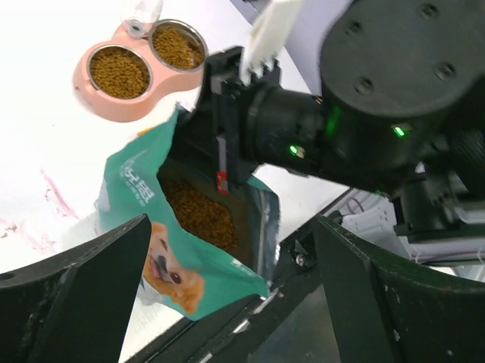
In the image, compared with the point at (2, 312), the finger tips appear higher.
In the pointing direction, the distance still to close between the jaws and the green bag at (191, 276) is 3.6 cm.
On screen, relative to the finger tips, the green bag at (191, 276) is lower.
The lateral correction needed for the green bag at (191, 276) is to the left.
